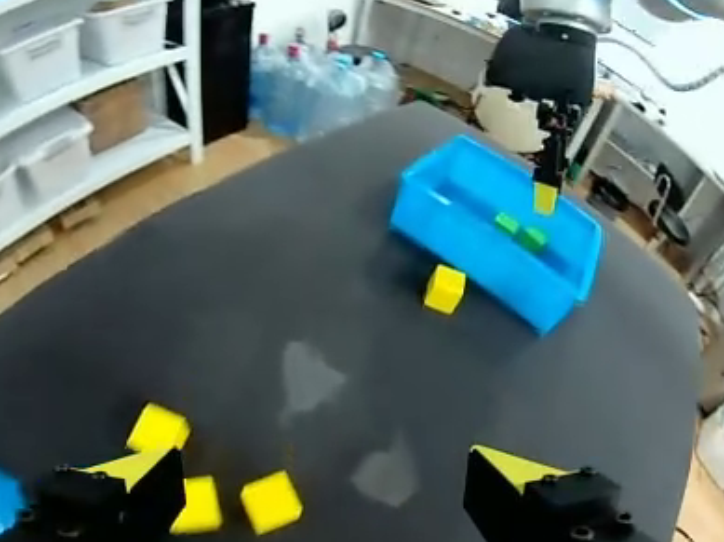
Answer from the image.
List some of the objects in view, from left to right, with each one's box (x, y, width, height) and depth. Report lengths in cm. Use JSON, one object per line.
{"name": "white storage bin", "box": [13, 108, 80, 91], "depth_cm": 109.1}
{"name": "cardboard box", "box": [74, 80, 75, 73], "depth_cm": 128.3}
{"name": "yellow cube", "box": [127, 402, 63, 51], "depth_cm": 24.4}
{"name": "yellow cube", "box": [171, 477, 50, 58], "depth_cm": 21.6}
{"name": "yellow cube", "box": [240, 471, 63, 65], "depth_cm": 22.8}
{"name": "plastic water bottle", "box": [249, 34, 36, 91], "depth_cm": 156.2}
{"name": "blue plastic bin", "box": [391, 136, 212, 199], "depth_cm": 48.2}
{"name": "yellow cube", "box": [424, 264, 41, 51], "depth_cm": 35.7}
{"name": "green cube", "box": [517, 227, 32, 26], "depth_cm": 42.2}

